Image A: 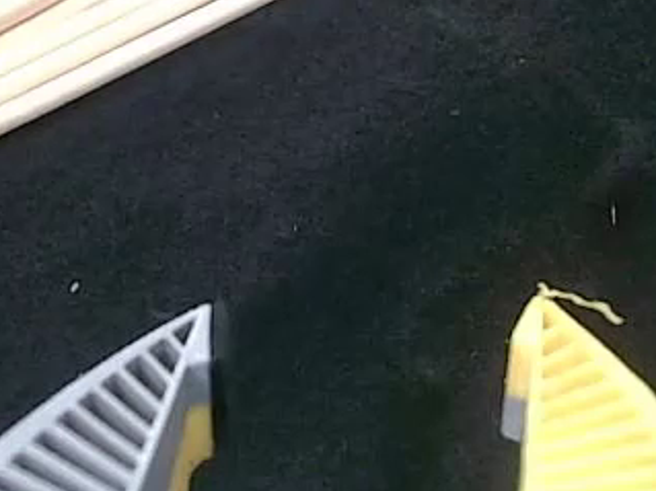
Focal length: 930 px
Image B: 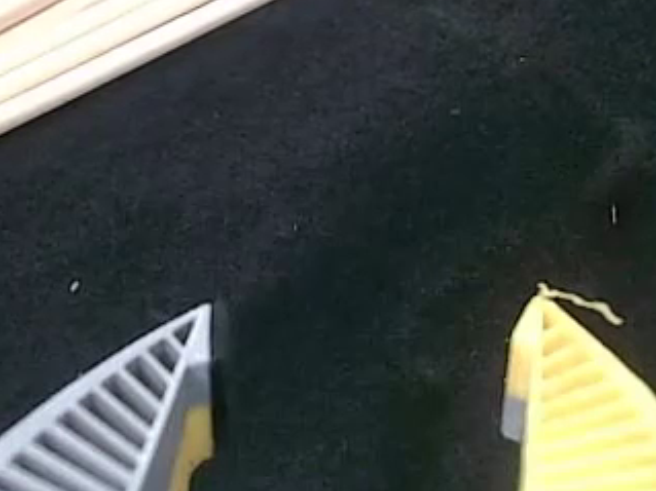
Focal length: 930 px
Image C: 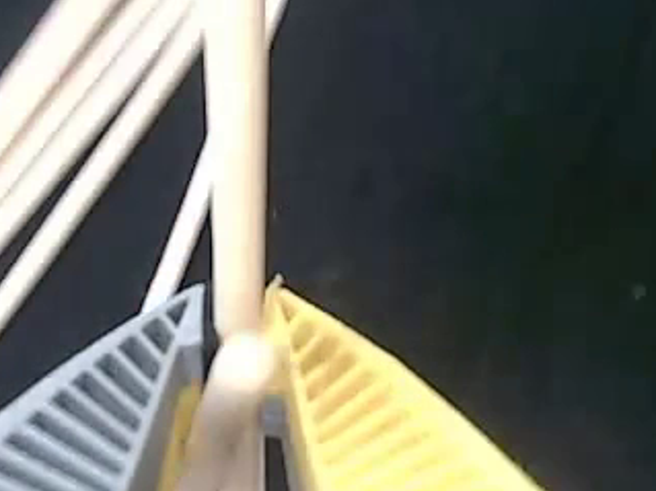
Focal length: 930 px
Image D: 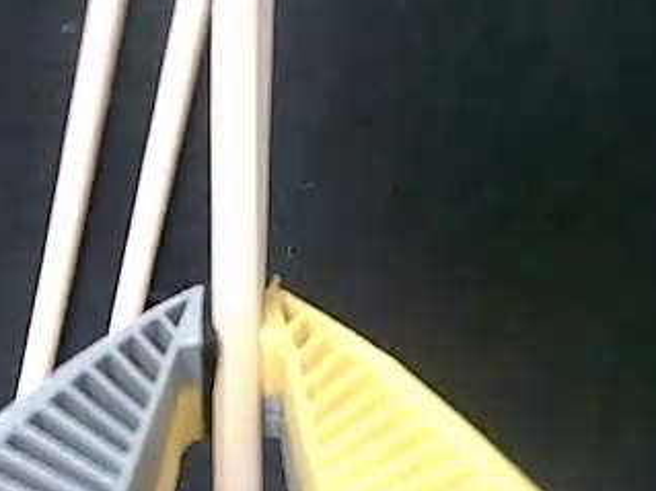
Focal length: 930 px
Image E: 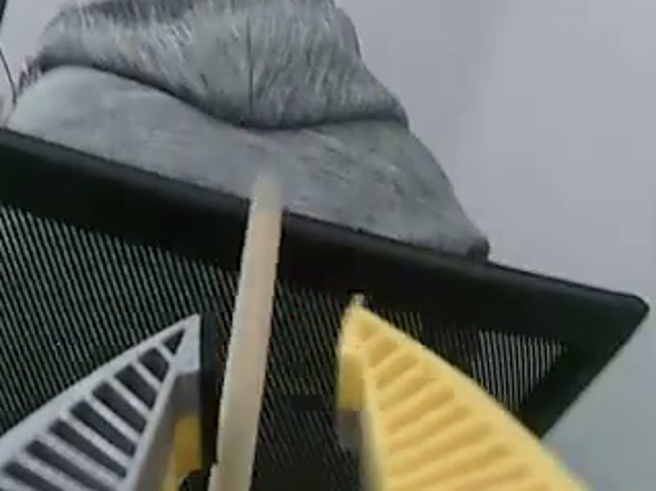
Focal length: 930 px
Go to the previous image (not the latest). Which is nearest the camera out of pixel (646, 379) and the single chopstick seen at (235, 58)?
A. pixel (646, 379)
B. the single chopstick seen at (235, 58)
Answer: B
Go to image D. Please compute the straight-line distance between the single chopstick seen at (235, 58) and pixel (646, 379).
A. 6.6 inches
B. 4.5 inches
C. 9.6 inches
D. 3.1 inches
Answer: B
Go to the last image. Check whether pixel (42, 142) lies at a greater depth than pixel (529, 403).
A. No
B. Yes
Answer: A
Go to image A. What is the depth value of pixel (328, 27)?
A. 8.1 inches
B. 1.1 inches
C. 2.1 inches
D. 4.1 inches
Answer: A
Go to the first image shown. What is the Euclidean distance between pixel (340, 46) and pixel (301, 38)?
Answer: 0.4 inches
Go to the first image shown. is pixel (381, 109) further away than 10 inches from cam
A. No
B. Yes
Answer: A
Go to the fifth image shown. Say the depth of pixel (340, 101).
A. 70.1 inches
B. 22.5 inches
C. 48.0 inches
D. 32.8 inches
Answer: D
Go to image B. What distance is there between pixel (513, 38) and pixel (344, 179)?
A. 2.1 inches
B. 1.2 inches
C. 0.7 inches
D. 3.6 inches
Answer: A
